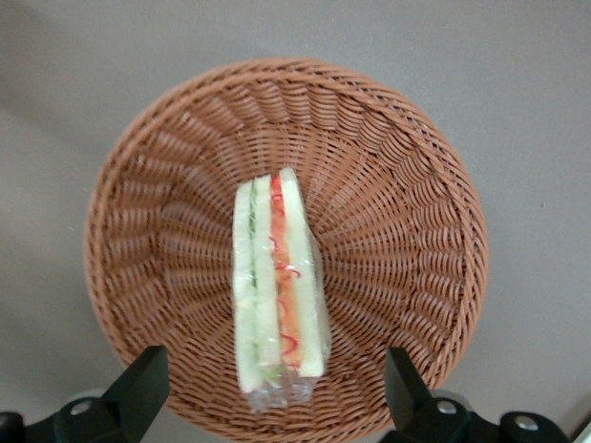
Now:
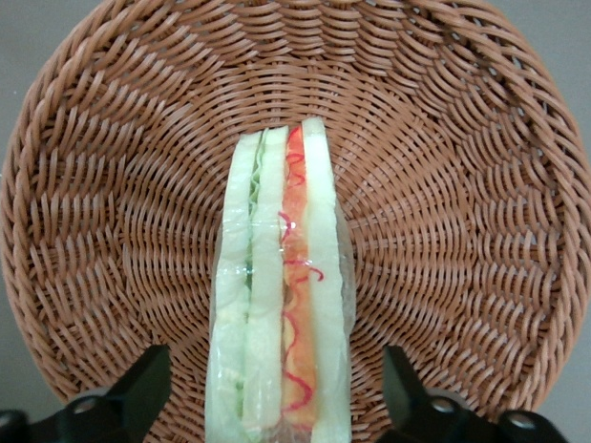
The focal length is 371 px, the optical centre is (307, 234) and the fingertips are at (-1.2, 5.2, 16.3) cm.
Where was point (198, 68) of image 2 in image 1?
[204, 141]
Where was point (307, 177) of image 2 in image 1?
[285, 210]
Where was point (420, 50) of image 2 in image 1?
[352, 115]
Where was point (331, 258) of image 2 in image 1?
[304, 263]
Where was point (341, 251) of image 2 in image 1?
[310, 257]
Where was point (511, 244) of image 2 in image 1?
[437, 237]
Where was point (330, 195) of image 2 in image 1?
[302, 221]
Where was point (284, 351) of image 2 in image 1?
[279, 322]
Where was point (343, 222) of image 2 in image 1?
[312, 239]
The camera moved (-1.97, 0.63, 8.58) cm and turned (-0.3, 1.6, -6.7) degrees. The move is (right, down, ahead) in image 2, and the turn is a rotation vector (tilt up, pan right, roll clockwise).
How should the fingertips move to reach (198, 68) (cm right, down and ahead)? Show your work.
Same point in image 1: (204, 141)
Lens distortion: small
With the camera's turn undone = (204, 141) rotated by (0.3, -1.6, 6.7) degrees = (204, 126)
Parallax in y = 126 - 68 = 58 px
Pixels from centre = 126 - 234 = -108 px
Depth = (focal length * move down - pixels from centre * move ahead) / parallax = (371 * 0.63 - (-108) * 8.58) / 58 = (233.73 - (-926.64)) / 58 = 1160.37 / 58 = 20.0 cm
Right of the camera = (x - centre x) * depth / focal length = (198 - 307) * 20.0 / 371 = -5.9 cm
Down from the camera = (y - centre y) * depth / focal length = (68 - 234) * 20.0 / 371 = -8.9 cm
From the fingertips = (right, down, depth) - fingertips = (-5.9, -8.9, 20.0) - (-1.2, 5.2, 16.3) = (-4.7, -14.1, 3.7) cm
Is that point where the fingertips would close? no
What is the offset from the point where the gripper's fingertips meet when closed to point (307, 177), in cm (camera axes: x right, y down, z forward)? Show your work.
Same point in image 1: (285, 210)
Lens distortion: small
With the camera's turn undone = (285, 210) rotated by (0.3, -1.6, 6.7) degrees = (278, 205)
Parallax in x = 278 - 307 = -29 px
Pixels from centre = 278 - 307 = -29 px
Depth = (focal length * move right - pixels from centre * move ahead) / parallax = (371 * (-1.97) - (-29) * 8.58) / (-29) = (-730.87 - (-248.82)) / (-29) = -482.05 / (-29) = 16.6 cm
Right of the camera = (x - centre x) * depth / focal length = (307 - 307) * 16.6 / 371 = 0.0 cm
Down from the camera = (y - centre y) * depth / focal length = (177 - 234) * 16.6 / 371 = -2.6 cm
From the fingertips = (right, down, depth) - fingertips = (0.0, -2.6, 16.6) - (-1.2, 5.2, 16.3) = (1.2, -7.8, 0.3) cm
Is that point where the fingertips would close? no
